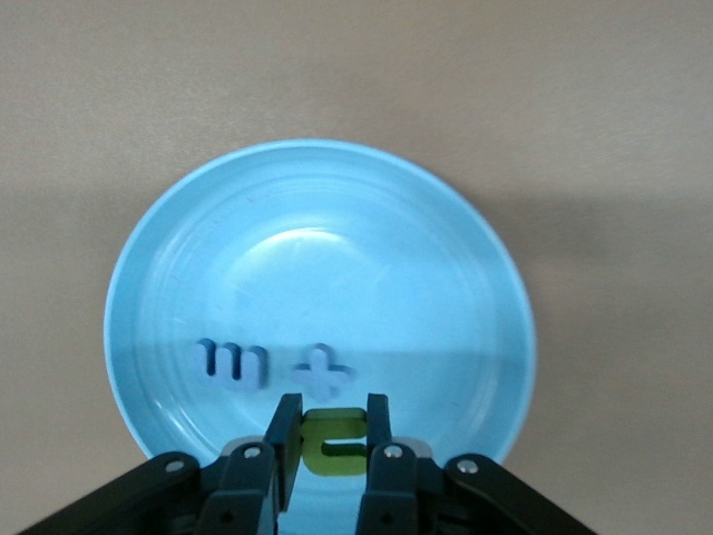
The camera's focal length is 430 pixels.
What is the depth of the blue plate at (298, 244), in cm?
19.3
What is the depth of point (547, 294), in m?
0.21
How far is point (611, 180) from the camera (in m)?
0.20
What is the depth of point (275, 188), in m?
0.20
